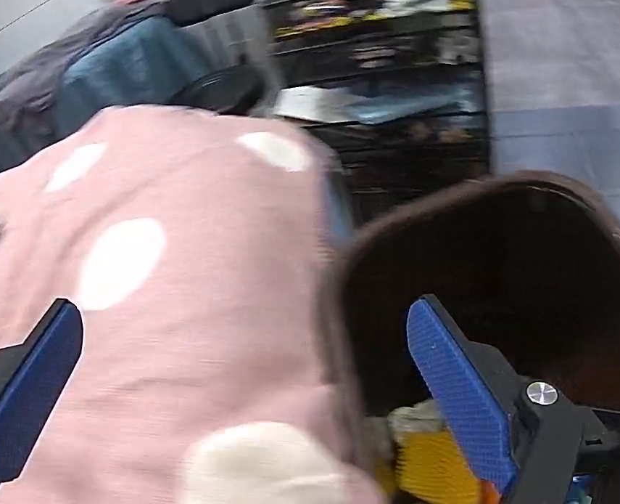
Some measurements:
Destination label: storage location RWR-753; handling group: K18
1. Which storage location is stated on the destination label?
RWR-753
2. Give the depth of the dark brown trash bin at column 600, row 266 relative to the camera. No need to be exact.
27 cm
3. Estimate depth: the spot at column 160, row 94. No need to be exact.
112 cm
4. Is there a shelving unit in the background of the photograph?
Yes, there is.
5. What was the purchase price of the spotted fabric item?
The photograph cannot show its price.
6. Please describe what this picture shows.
A gripper with blue pads is positioned over a pink fabric item with white spots and an open dark brown container holding a few colourful objects, with dark shelves in the background.
